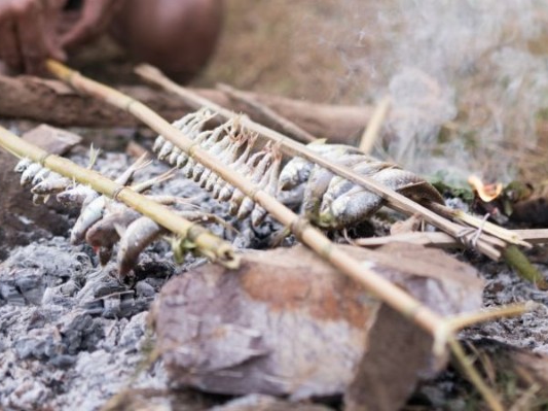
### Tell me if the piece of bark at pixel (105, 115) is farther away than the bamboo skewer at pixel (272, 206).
Yes.

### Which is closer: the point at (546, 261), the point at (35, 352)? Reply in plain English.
Of the point at (546, 261) and the point at (35, 352), the one in front from the camera's view is the point at (35, 352).

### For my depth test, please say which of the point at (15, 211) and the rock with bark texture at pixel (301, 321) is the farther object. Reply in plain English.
Of the pair the point at (15, 211) and the rock with bark texture at pixel (301, 321), the one farther out is the point at (15, 211).

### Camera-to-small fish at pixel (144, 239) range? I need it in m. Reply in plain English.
The distance between the lens and the small fish at pixel (144, 239) is 1.22 m.

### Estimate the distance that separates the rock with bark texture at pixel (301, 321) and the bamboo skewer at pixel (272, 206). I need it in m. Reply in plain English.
The actual distance between the rock with bark texture at pixel (301, 321) and the bamboo skewer at pixel (272, 206) is close to 0.14 m.

